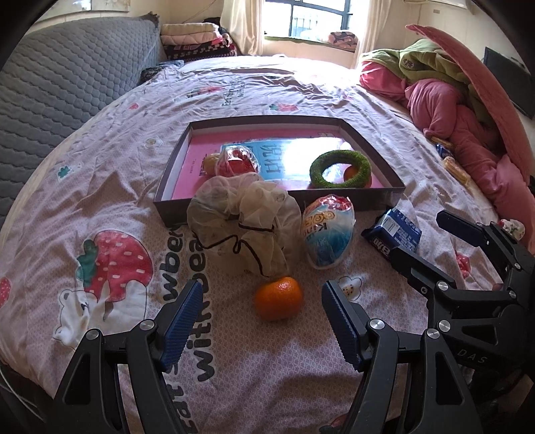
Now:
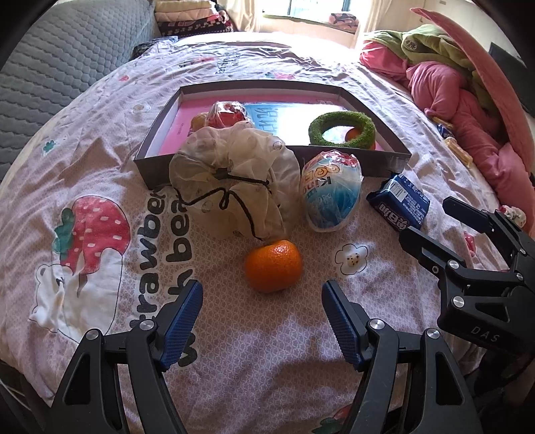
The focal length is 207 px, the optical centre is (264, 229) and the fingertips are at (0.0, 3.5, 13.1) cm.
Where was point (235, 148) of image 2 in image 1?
[245, 200]
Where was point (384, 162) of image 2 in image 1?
[379, 197]
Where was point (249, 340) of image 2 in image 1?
[258, 359]
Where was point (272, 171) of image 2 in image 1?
[277, 218]
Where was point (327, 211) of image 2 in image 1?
[323, 253]
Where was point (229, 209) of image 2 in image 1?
[241, 253]
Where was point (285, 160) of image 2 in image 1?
[288, 208]
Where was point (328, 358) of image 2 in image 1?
[324, 373]
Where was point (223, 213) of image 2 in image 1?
[235, 256]
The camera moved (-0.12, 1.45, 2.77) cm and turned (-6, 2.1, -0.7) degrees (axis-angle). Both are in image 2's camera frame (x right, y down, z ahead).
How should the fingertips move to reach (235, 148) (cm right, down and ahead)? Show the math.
In image 1: (245, 200)
Lens distortion: too large to triangulate
Depth by eye ≈ 12.6 cm
Right of the camera ≈ -1.9 cm
Down from the camera ≈ -5.3 cm
Offset = (right, down, depth) - fingertips = (-1.9, -5.3, 12.6) - (0.0, 3.5, 13.1) = (-1.9, -8.8, -0.5) cm
If I closed now, would that point be between the fingertips? no
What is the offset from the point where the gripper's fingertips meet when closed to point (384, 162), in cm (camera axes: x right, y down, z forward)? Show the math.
In image 1: (379, 197)
Lens distortion: too large to triangulate
Depth by eye ≈ 19.5 cm
Right of the camera ≈ 13.5 cm
Down from the camera ≈ -7.5 cm
Offset = (right, down, depth) - fingertips = (13.5, -7.5, 19.5) - (0.0, 3.5, 13.1) = (13.5, -11.0, 6.4) cm
If I closed now, would that point be between the fingertips? no
